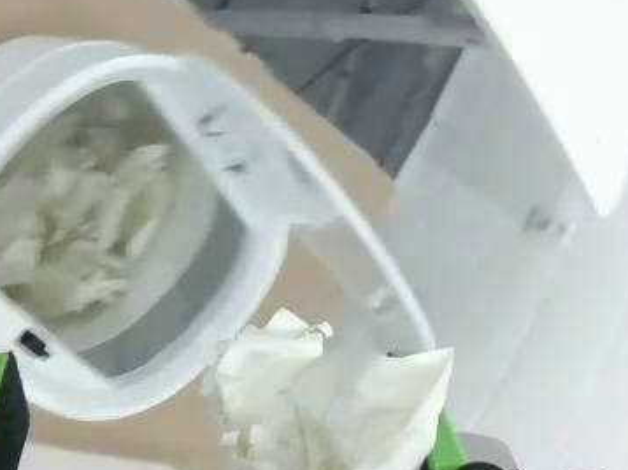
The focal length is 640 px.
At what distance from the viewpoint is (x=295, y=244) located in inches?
18.42

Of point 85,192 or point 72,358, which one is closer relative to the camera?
point 72,358

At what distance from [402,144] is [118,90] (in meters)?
1.61

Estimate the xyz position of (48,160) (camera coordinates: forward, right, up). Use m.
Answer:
(0.271, -0.120, 0.034)

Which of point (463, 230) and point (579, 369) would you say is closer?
point (579, 369)

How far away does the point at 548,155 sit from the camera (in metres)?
1.55

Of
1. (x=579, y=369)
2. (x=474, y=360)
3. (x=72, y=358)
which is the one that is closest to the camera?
(x=72, y=358)

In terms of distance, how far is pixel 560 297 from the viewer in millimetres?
1406

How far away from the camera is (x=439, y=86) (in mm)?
1854

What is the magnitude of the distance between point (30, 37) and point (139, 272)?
0.436ft

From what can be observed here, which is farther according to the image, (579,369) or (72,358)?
(579,369)

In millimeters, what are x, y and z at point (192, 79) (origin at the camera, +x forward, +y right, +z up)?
(211, -41, 53)

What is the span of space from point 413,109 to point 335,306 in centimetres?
140.9

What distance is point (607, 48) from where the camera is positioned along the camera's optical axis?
0.73 meters

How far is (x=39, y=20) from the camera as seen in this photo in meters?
0.29

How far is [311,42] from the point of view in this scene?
1.52 m

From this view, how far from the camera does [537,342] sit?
4.578ft

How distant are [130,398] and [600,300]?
1317mm

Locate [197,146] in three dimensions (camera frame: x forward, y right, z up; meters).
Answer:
(0.240, -0.044, 0.034)

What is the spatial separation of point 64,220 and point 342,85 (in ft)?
4.65

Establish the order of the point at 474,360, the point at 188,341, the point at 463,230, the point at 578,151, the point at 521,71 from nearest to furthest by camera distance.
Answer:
the point at 188,341 < the point at 521,71 < the point at 578,151 < the point at 474,360 < the point at 463,230

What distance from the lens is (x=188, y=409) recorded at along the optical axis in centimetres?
44.4

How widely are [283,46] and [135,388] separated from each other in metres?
1.32
